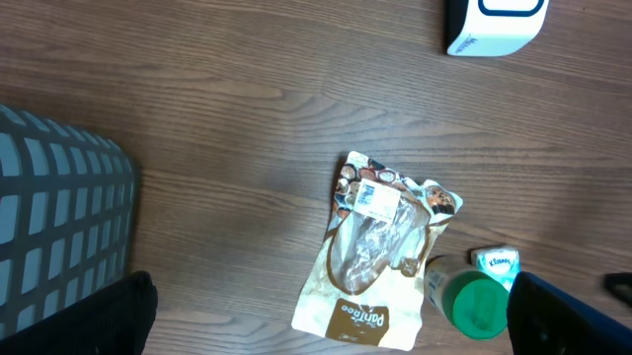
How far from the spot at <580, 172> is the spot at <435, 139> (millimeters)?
approximately 204 mm
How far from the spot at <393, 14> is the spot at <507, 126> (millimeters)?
approximately 204 mm
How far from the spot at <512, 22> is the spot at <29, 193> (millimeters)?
approximately 444 mm
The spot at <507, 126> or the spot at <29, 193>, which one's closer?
the spot at <29, 193>
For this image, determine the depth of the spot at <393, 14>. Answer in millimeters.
approximately 394 mm
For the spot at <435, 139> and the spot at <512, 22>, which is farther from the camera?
the spot at <435, 139>
